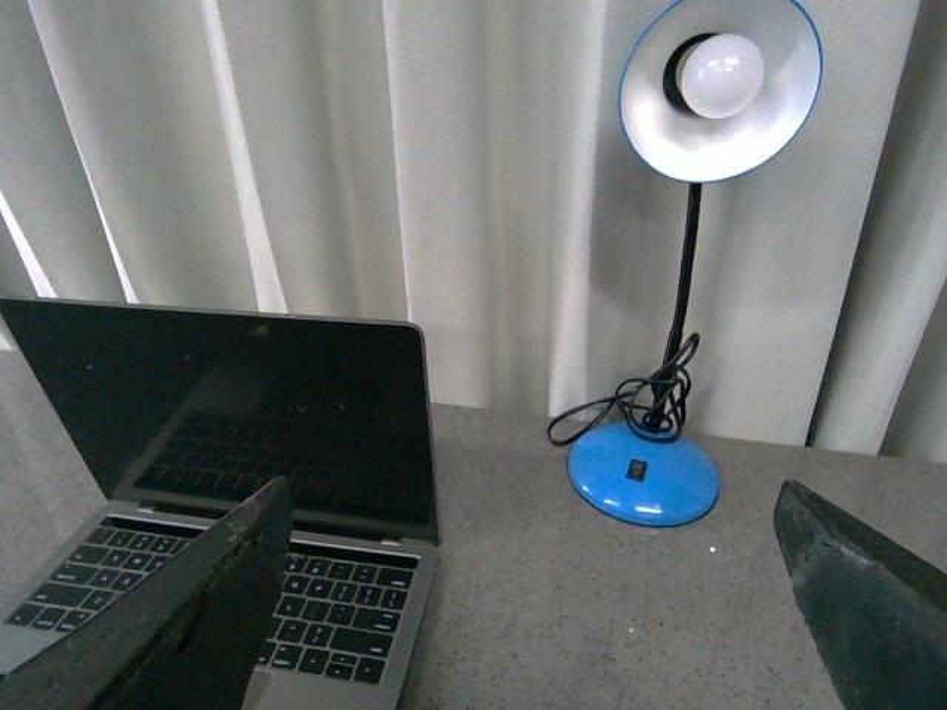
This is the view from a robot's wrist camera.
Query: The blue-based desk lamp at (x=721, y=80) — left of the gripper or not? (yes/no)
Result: No
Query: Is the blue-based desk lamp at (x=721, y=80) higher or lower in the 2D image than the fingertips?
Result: Higher.
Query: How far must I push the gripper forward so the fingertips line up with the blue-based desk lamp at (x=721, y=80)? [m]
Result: 0.32 metres forward.
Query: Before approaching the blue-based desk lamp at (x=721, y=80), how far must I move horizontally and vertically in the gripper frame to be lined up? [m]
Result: 0.14 metres right; 0.04 metres up.
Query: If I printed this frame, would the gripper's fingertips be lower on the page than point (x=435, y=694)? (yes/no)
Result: No.
